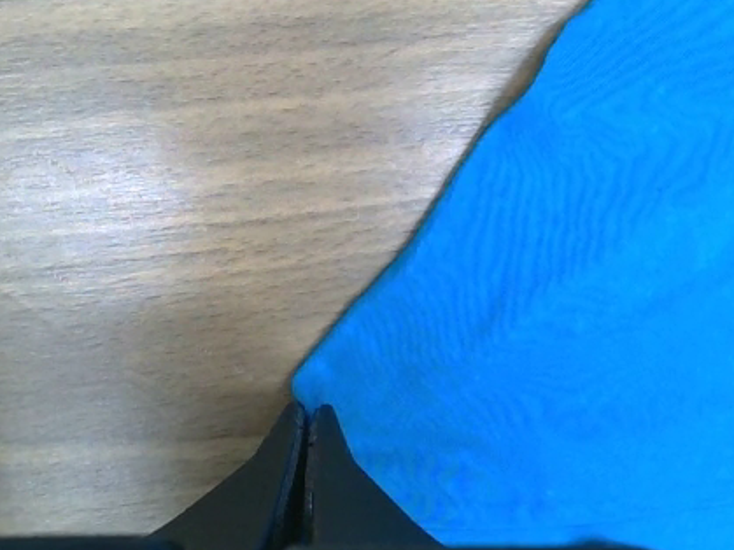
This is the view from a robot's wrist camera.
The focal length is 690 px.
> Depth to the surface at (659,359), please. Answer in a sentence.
Measured from the camera, the surface at (659,359) is 0.162 metres away.
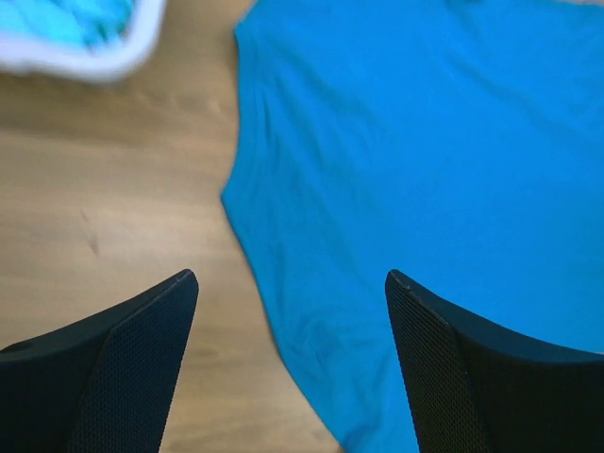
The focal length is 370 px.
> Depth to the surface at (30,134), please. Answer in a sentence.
Measured from the camera, the surface at (30,134) is 0.283 metres away.
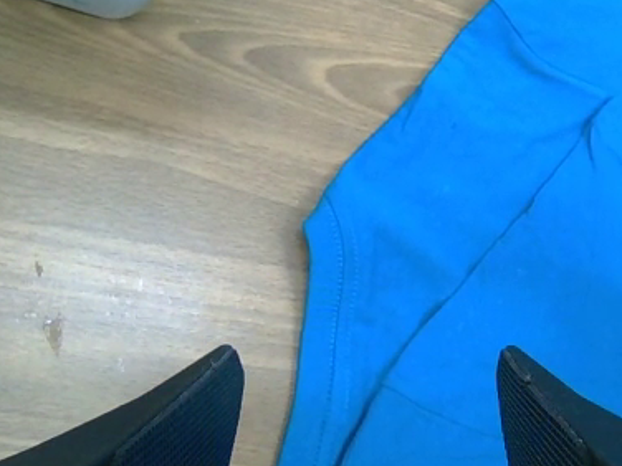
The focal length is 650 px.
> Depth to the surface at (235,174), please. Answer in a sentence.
Measured from the camera, the surface at (235,174) is 0.279 metres away.
